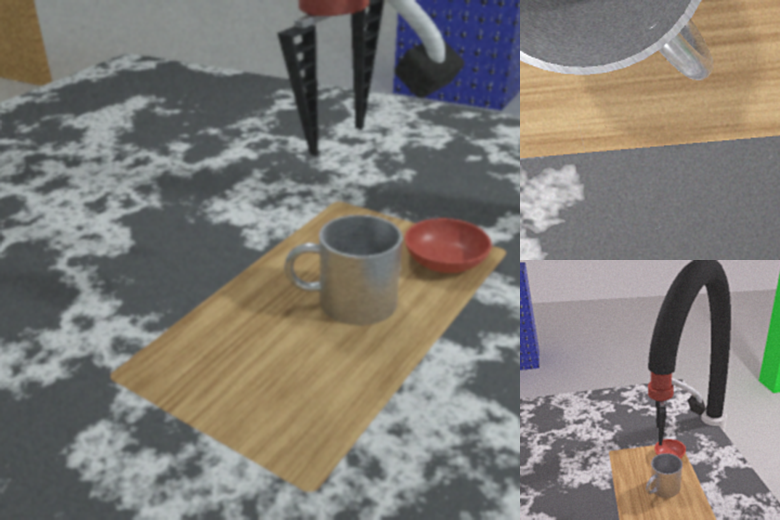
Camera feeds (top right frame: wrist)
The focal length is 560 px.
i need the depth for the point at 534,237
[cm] 36 centimeters.
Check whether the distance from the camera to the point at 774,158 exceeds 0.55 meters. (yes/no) No.
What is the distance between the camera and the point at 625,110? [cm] 31 centimeters.
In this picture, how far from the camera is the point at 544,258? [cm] 37 centimeters.
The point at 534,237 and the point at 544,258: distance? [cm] 2 centimeters.
